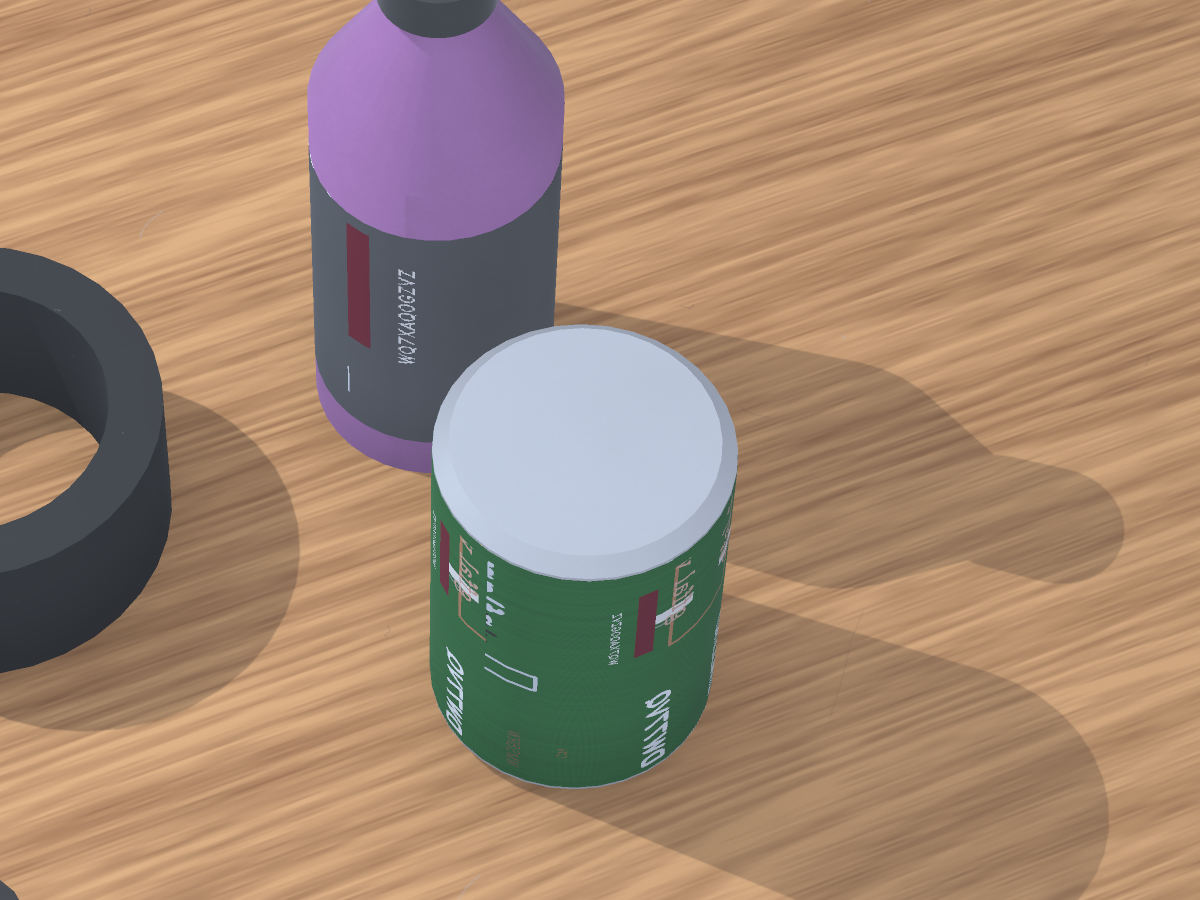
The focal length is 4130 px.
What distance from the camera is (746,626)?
109.5 cm

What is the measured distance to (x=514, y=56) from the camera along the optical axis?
1.013m

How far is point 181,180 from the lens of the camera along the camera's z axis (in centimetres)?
117.0

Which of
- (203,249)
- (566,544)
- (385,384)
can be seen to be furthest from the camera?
(203,249)

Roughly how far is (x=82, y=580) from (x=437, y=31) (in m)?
0.178

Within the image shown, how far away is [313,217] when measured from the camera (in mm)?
1062

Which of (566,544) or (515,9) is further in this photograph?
(515,9)

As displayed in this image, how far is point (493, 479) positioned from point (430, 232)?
76mm

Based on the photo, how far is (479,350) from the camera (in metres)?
1.074

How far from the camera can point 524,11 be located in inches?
47.62

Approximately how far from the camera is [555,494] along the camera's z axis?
0.985 meters

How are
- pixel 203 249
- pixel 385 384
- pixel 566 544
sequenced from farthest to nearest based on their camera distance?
pixel 203 249 → pixel 385 384 → pixel 566 544

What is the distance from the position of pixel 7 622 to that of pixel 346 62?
17.1cm

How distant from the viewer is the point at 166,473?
1.088 meters

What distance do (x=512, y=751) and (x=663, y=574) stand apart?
0.296 ft

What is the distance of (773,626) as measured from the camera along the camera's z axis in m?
1.095

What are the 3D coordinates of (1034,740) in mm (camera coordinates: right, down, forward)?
(114, 76, 1079)

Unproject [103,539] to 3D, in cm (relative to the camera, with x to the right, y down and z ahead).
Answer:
(-12.7, 2.3, 105.4)

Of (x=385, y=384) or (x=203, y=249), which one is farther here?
(x=203, y=249)

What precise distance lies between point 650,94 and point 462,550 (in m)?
0.243

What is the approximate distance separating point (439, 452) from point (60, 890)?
0.513 ft

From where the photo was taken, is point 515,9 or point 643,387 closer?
point 643,387

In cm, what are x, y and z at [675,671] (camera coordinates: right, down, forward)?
(1.9, 5.5, 103.0)
